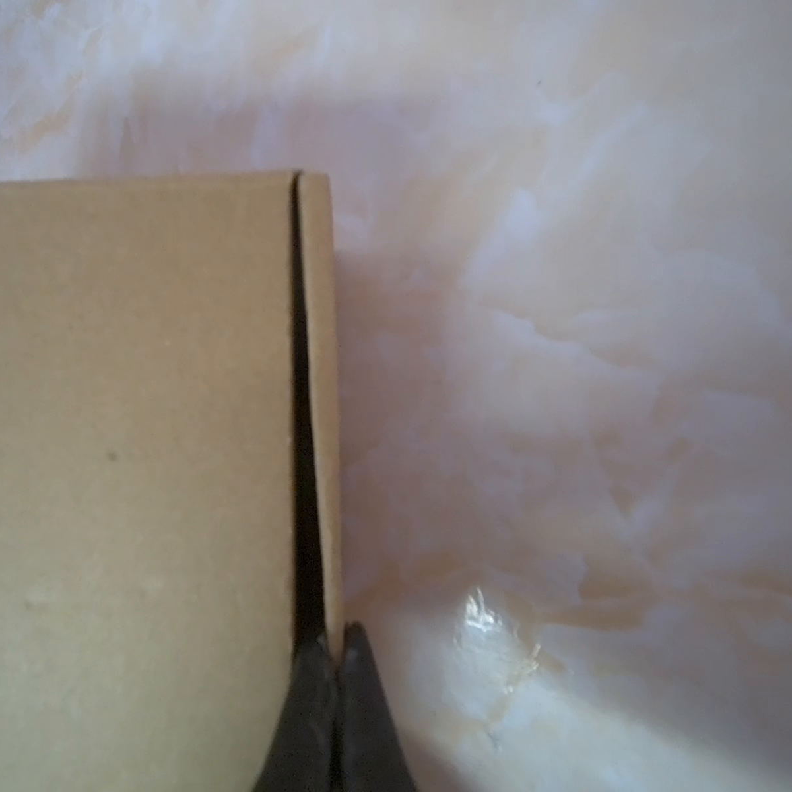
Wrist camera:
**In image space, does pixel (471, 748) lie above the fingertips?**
no

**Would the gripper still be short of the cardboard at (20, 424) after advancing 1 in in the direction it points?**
no

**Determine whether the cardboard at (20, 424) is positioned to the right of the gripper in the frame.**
no

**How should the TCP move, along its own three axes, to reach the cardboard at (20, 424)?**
left by 2.4 in, up by 1.7 in, forward by 0.6 in

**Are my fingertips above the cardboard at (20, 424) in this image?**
no

